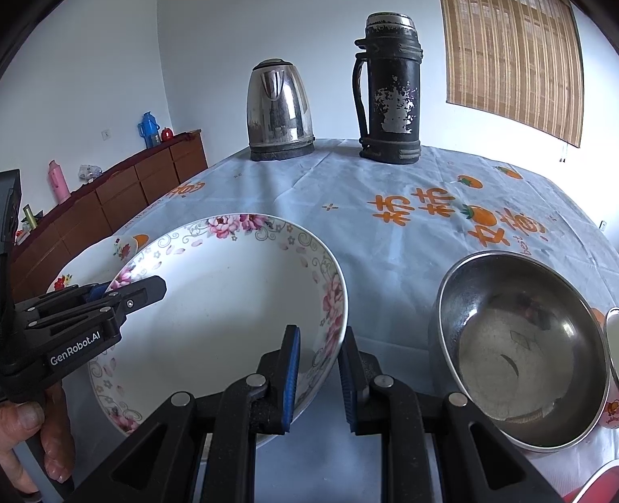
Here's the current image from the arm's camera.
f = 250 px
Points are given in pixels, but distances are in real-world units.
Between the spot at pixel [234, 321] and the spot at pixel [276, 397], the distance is 9 centimeters.
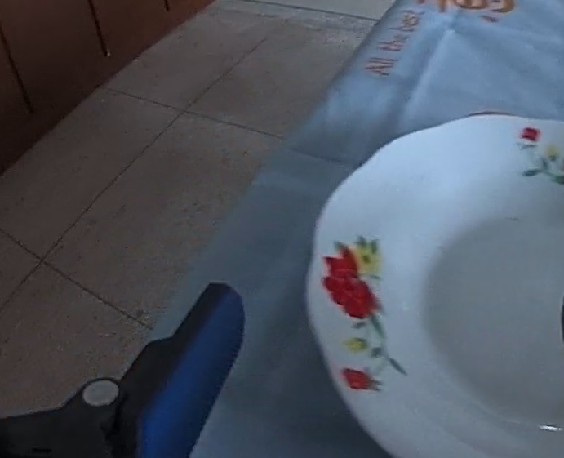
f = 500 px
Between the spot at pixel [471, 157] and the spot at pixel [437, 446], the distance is 13 centimeters.
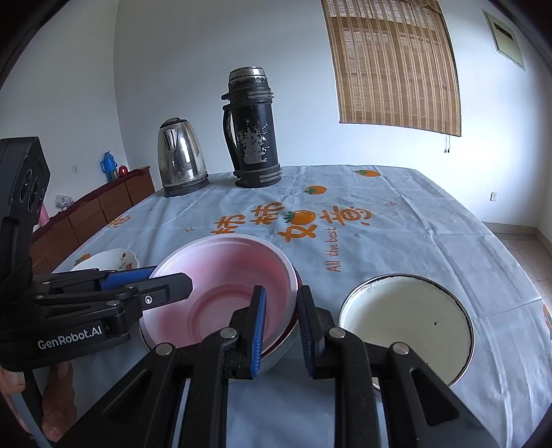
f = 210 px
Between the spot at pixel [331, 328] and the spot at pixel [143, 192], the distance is 261 centimeters.
